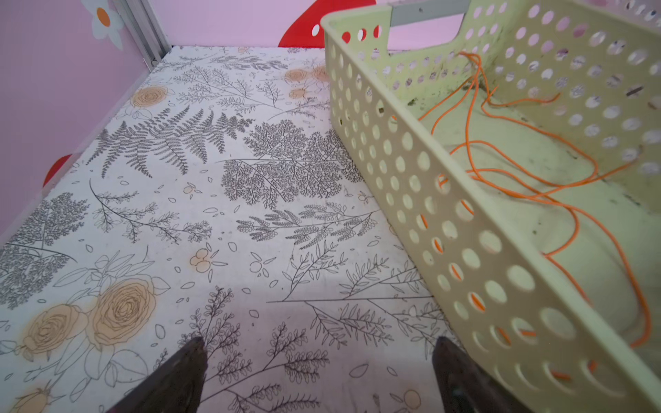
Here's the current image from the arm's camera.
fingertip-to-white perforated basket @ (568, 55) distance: 0.296 m
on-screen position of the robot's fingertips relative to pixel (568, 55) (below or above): below
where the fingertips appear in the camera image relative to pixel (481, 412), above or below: above
